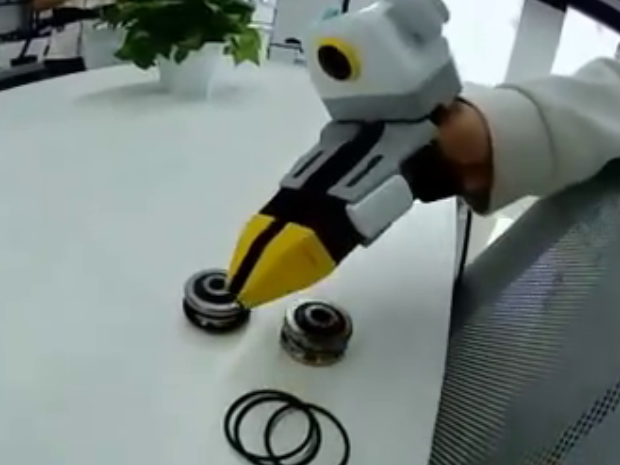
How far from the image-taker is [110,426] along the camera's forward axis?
158mm

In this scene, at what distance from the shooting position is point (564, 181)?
254 millimetres

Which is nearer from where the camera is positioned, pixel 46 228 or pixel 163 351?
pixel 163 351

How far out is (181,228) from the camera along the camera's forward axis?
1.079 ft

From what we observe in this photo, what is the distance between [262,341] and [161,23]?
30.15 inches

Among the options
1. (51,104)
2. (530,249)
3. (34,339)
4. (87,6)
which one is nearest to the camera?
(34,339)

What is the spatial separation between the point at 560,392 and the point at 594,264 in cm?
9.6

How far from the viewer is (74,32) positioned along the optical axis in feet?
3.689

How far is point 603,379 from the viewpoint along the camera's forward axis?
159 millimetres

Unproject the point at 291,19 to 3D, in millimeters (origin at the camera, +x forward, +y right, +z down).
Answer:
(4723, -223, -2829)

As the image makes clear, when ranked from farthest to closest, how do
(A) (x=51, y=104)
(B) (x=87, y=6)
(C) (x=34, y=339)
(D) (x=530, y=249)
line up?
1. (B) (x=87, y=6)
2. (A) (x=51, y=104)
3. (D) (x=530, y=249)
4. (C) (x=34, y=339)

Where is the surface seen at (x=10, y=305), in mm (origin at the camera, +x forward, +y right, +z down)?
(210, -202, 40)

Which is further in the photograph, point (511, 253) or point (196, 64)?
point (196, 64)

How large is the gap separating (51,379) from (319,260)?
0.158 metres

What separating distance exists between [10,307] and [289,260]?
0.194 meters

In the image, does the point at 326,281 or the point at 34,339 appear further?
the point at 326,281

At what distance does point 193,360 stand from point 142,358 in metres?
0.029

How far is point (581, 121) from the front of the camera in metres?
0.235

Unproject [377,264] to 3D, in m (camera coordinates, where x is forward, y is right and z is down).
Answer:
(0.338, 0.058, 0.027)

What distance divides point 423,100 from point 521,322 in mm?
165

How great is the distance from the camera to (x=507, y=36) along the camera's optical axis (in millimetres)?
4219

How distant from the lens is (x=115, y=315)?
0.741ft

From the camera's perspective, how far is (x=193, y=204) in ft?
1.216
